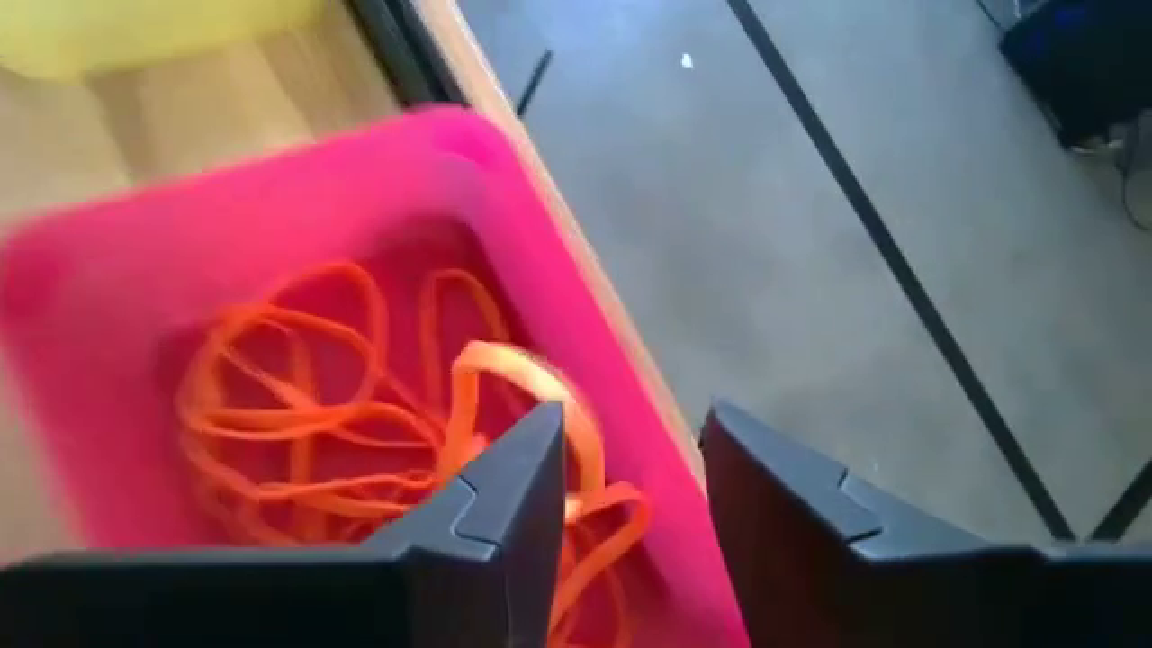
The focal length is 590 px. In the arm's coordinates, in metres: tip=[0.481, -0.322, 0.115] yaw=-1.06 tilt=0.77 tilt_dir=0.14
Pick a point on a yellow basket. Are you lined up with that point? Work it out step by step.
Yellow basket: at (65, 36)
Spot straight below the gripper: (519, 470)
Offset right in the picture ≈ -0.150 m
Offset up in the picture ≈ 0.119 m
Picture right, in the arm's axes = (cos(yaw), sin(yaw)) = (cos(-1.06), sin(-1.06)) = (0.489, -0.872)
Picture up, in the arm's axes = (-sin(yaw), cos(yaw)) = (0.872, 0.489)
Move = offset right · picture right + offset up · picture up = -0.150 · (0.489, -0.872) + 0.119 · (0.872, 0.489) = (0.030, 0.189) m
Goal = tip + move = (0.481, -0.322) + (0.030, 0.189) = (0.511, -0.133) m
Length of the move = √(0.030² + 0.189²) = 0.191 m
Lined up (within 0.02 m)? 0.191 ≥ 0.02, so no
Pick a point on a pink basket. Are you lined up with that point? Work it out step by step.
Pink basket: at (405, 198)
Spot straight below the gripper: (519, 470)
Offset right in the picture ≈ -0.047 m
Offset up in the picture ≈ 0.084 m
Picture right, in the arm's axes = (cos(yaw), sin(yaw)) = (cos(-1.06), sin(-1.06)) = (0.489, -0.872)
Picture up, in the arm's axes = (-sin(yaw), cos(yaw)) = (0.872, 0.489)
Move = offset right · picture right + offset up · picture up = -0.047 · (0.489, -0.872) + 0.084 · (0.872, 0.489) = (0.050, 0.082) m
Goal = tip + move = (0.481, -0.322) + (0.050, 0.082) = (0.531, -0.240) m
Length of the move = √(0.050² + 0.082²) = 0.096 m
Lined up (within 0.02 m)? 0.096 ≥ 0.02, so no
